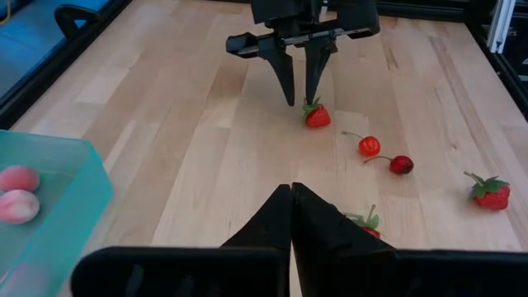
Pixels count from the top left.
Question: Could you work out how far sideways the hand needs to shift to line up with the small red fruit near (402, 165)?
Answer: Best guess: 15.0 cm to the right.

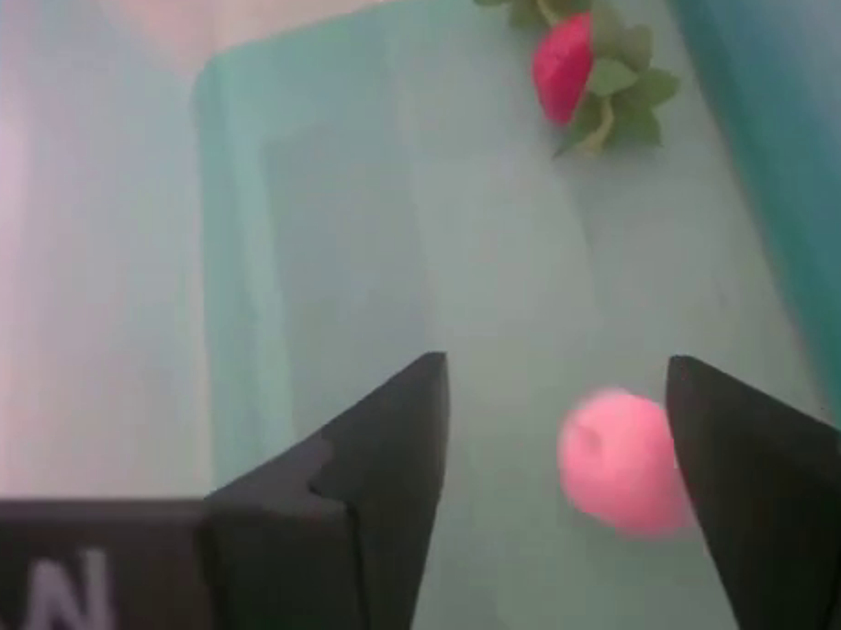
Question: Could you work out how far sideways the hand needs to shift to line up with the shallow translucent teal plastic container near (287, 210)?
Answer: Best guess: 7.8 cm to the left.

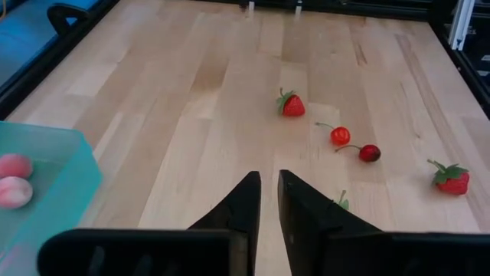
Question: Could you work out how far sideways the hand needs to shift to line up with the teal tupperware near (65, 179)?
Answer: Best guess: 18.4 cm to the left.

